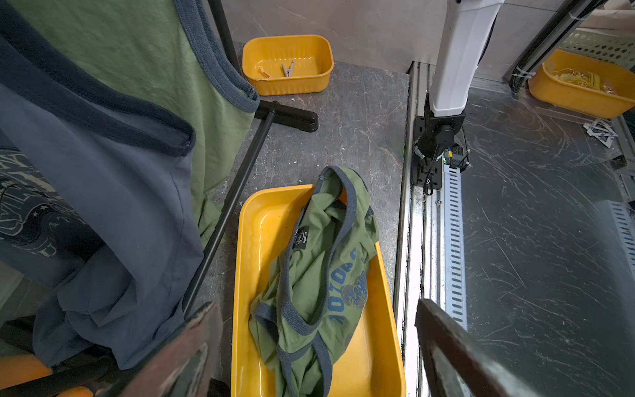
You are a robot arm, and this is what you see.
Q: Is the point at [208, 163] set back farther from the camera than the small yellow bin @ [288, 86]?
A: No
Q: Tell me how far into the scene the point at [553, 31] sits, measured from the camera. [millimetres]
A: Approx. 543 mm
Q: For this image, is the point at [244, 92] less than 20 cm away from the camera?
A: No
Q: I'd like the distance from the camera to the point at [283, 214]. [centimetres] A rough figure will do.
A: Approx. 48 cm
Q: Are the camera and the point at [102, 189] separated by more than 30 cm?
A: No
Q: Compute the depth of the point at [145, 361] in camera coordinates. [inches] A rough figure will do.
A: Approx. 3 in
